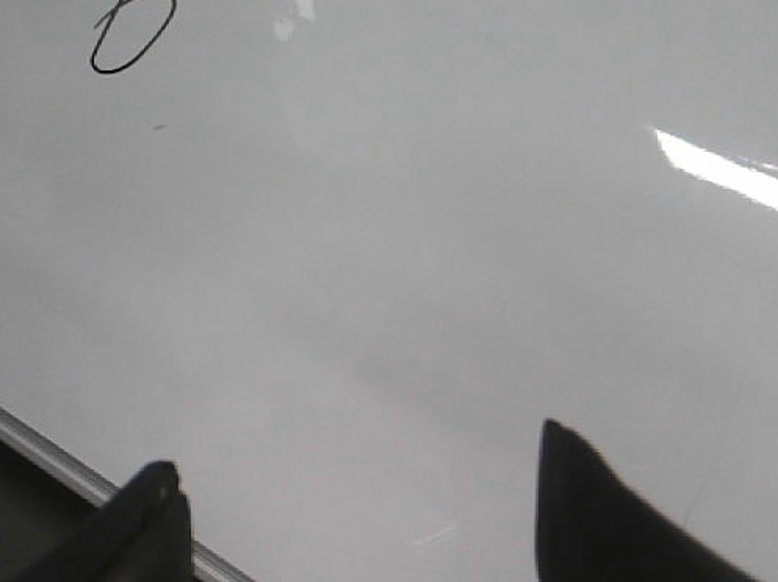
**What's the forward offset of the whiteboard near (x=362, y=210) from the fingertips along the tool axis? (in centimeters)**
25.9 cm.

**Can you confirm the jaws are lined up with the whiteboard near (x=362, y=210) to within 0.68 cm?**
No.

